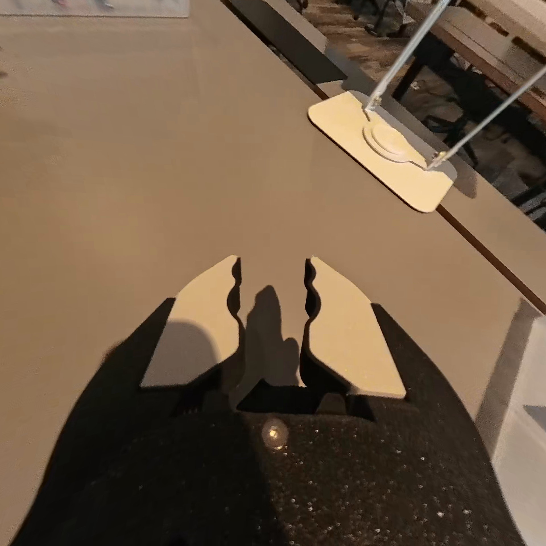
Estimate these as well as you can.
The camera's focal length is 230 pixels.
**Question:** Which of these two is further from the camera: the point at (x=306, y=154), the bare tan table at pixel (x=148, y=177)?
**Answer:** The point at (x=306, y=154).

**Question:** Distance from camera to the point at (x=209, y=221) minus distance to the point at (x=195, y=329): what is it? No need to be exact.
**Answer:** ~5 in.

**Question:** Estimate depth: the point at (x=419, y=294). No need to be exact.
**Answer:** ~10 in.

